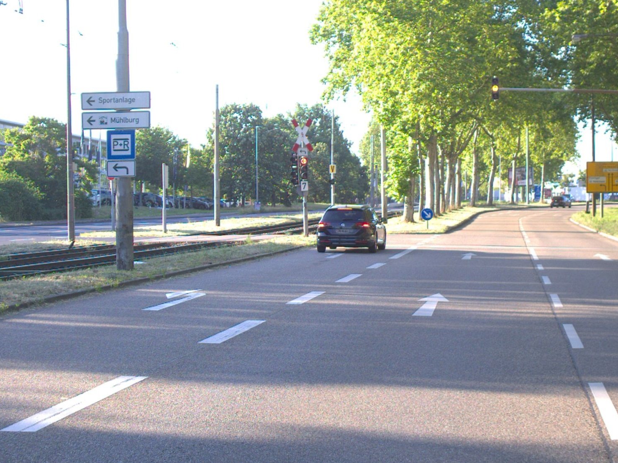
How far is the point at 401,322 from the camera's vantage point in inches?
718

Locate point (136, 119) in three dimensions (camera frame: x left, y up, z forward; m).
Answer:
(3.41, 2.20, 28.24)

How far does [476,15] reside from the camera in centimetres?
7532

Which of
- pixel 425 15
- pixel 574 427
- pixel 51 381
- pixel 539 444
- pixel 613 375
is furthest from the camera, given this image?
pixel 425 15

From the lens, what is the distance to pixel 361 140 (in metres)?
54.0

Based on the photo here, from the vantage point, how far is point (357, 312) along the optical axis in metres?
19.5

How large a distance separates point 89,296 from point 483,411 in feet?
40.3

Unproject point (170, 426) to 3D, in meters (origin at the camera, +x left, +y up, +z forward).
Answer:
(0.93, -1.30, 9.61)

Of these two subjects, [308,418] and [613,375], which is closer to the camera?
[308,418]

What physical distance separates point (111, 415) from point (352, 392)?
2.29 metres

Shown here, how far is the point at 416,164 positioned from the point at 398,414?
69.3 metres

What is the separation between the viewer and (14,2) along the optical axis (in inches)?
1147

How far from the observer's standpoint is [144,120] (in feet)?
92.6

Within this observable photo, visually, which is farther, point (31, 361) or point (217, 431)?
point (31, 361)

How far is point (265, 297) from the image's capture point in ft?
73.8

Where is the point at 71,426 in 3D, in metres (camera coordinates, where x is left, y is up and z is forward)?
(1.59, -1.30, 9.55)

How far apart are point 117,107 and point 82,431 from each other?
63.6 ft

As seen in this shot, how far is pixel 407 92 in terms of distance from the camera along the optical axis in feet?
245

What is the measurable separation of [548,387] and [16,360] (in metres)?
4.96

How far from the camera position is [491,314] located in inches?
772

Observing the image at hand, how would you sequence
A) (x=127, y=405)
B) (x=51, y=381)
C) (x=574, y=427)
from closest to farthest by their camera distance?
(x=574, y=427), (x=127, y=405), (x=51, y=381)

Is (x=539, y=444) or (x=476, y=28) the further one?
(x=476, y=28)

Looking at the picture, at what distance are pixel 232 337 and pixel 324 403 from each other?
5.11 m
